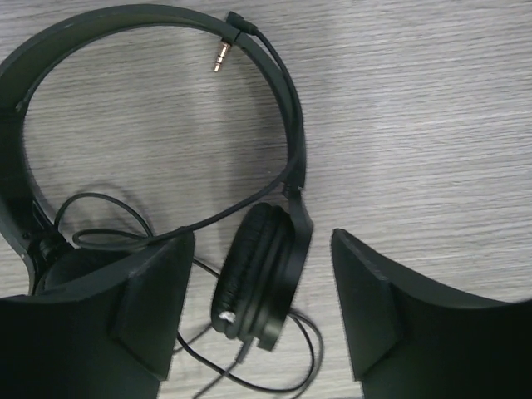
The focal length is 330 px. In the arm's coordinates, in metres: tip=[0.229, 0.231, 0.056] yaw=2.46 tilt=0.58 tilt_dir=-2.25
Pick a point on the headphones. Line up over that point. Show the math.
Headphones: pixel (264, 261)
Going straight down, the gripper lands at: (261, 238)
Gap right in the image: about 0.002 m
Gap up in the image: about -0.004 m
Image right, in the arm's axes = (cos(yaw), sin(yaw)) = (cos(2.46), sin(2.46)) = (-0.777, 0.630)
Image up, in the arm's axes = (-sin(yaw), cos(yaw)) = (-0.630, -0.777)
Move = gap right * image right + gap up * image up = 0.002 * (-0.777, 0.630) + (-0.004) * (-0.630, -0.777) = (0.001, 0.004) m
New position = tip + move = (0.229, 0.231) + (0.001, 0.004) = (0.230, 0.235) m
Distance to move = sqrt(0.001^2 + 0.004^2) = 0.004 m
Lined up already (within 0.02 m)? 0.004 < 0.02, so yes
